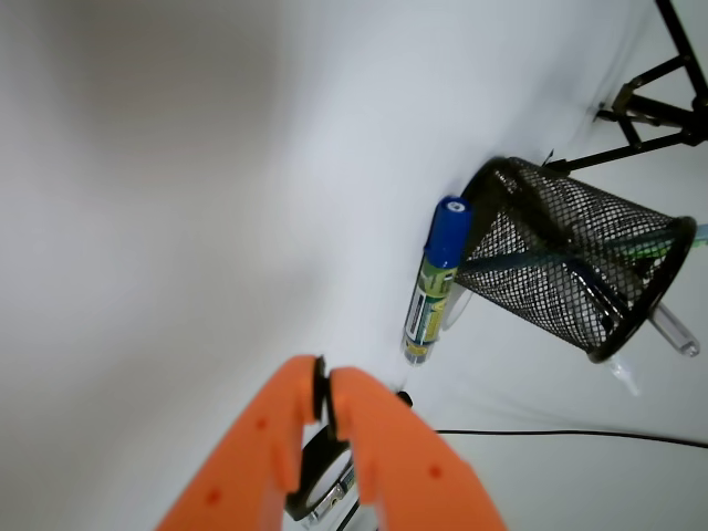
Give me the depth of the spot at (264, 103). [cm]
Answer: 8.5 cm
The spot at (460, 446) vs the spot at (388, 92): is the first one farther from the camera? (Y/N)
Answer: Y
Say which is more distant from the camera: the spot at (379, 74) or the spot at (184, 66).
Answer: the spot at (379, 74)
how far away is the spot at (465, 370) from the camera in this shot
[cm]
Answer: 66.1 cm
the depth at the spot at (90, 388)? [cm]
Answer: 8.6 cm
How far is the spot at (388, 92) away from the spot at (379, 74)? [cm]
Answer: 0.8 cm
Measure the straight-line distance from the spot at (460, 446) to the spot at (264, 103). [cm]
Answer: 76.5 cm
